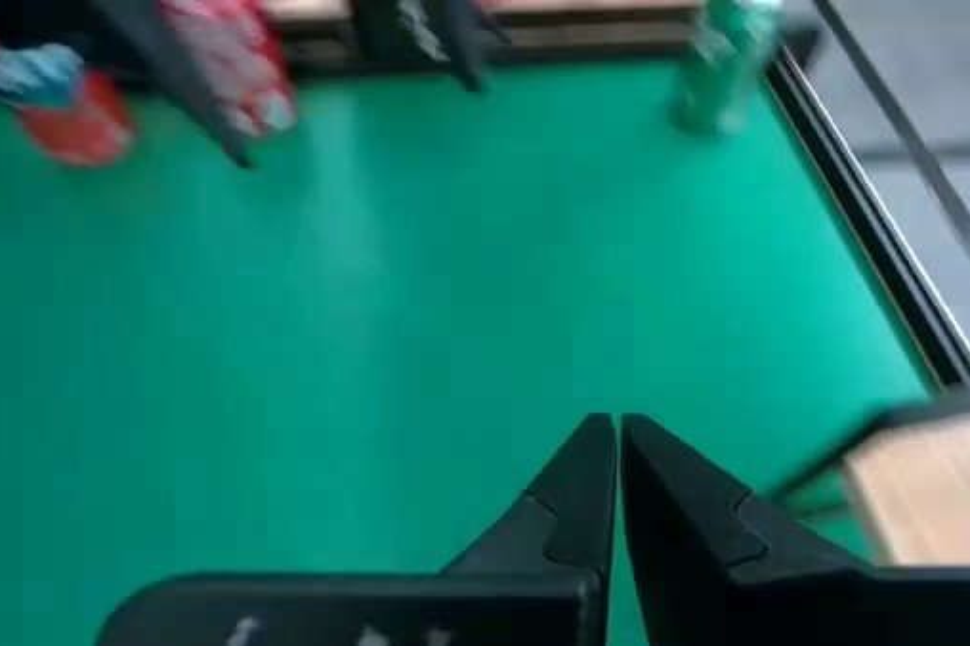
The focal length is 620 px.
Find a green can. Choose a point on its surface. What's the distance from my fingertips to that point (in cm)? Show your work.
Where the fingertips would meet: pixel (630, 445), depth: about 10.9 cm
Green can: pixel (749, 41), depth: about 47.0 cm
Ahead = object depth - fingertip depth = 47.0 - 10.9 = 36.1 cm
Right of the fingertips: about 12.6 cm
Down from the fingertips: about -24.5 cm
Total distance = sqrt(ahead^2 + right^2 + down^2) = sqrt(36.1^2 + 12.6^2 + (-24.5)^2) = 45.4 cm
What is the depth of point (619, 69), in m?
0.589
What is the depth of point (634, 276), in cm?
47.0
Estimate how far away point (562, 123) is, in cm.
54.4
